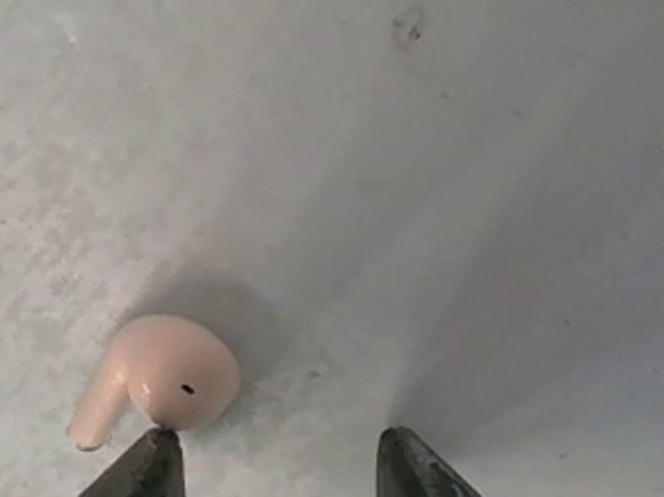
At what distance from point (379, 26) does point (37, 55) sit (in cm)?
4.5

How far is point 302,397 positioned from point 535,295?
1.48 inches

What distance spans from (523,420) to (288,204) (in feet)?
0.156

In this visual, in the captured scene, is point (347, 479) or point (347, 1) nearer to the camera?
point (347, 1)

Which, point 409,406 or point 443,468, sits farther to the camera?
point 409,406

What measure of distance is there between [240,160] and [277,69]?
0.013 metres

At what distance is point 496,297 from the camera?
0.137 m

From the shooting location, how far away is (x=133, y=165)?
134mm

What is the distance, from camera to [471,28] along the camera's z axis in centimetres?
12.3

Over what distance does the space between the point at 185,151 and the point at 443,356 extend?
0.153ft

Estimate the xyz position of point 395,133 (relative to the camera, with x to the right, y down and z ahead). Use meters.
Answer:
(0.008, -0.015, 0.129)

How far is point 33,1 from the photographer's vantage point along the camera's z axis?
0.126 m

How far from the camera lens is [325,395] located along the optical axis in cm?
14.7

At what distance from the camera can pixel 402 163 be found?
13.1 centimetres

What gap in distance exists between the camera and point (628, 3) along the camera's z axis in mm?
120

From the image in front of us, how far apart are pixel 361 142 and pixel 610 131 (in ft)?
0.102

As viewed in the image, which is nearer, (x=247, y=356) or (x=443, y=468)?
(x=443, y=468)

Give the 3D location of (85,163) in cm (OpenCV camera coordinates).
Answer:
(-3.4, -1.2, 13.5)

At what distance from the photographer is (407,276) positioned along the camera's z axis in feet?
0.450

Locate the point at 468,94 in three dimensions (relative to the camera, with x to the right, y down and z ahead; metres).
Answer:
(0.017, -0.019, 0.126)

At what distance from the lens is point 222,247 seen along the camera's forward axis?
0.138 meters
